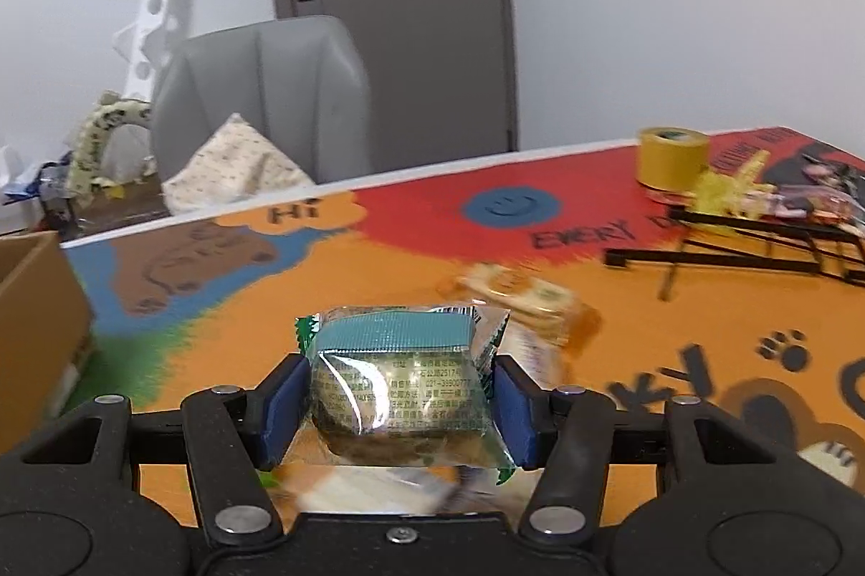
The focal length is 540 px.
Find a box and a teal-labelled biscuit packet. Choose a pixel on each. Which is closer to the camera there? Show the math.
Box: at (1, 303), depth ~ 25.2 cm
Teal-labelled biscuit packet: at (400, 380), depth ~ 12.7 cm
Depths: 12.7 < 25.2
Answer: teal-labelled biscuit packet
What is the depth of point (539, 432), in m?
0.092
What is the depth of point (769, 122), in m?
0.761
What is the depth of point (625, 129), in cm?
128.5
